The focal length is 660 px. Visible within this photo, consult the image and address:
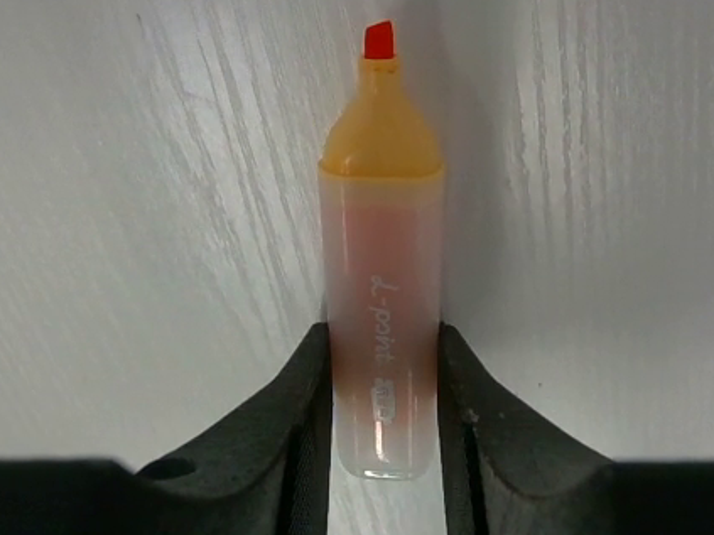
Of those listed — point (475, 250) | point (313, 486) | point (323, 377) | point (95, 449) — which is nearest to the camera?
point (313, 486)

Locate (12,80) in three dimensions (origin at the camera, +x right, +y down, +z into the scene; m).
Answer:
(-0.068, -0.037, 0.132)

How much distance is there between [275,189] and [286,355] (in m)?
0.043

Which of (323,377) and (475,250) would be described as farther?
(475,250)

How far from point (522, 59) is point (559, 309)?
0.057 metres

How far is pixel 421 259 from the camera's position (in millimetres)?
128

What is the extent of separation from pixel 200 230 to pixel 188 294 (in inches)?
0.68

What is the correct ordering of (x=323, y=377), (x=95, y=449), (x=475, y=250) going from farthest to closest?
1. (x=95, y=449)
2. (x=475, y=250)
3. (x=323, y=377)

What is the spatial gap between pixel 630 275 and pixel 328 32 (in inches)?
3.19

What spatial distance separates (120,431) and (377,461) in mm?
73

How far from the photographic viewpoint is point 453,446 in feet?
0.333

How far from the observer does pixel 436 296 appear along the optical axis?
0.136m

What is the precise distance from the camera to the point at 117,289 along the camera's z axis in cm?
15.4

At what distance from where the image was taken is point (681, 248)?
0.136 meters

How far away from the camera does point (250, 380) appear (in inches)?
6.45

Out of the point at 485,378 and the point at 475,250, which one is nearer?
the point at 485,378

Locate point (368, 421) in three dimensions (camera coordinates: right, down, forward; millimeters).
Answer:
(3, 33, 142)

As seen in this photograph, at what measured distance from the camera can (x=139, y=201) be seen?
143 mm

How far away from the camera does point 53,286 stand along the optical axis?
6.12 inches

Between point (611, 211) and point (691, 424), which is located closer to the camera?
point (611, 211)

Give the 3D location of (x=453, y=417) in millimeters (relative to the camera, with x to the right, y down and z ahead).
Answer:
(15, 23, 102)

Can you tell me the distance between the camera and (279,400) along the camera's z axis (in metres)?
0.102

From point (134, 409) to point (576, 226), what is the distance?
0.386 feet
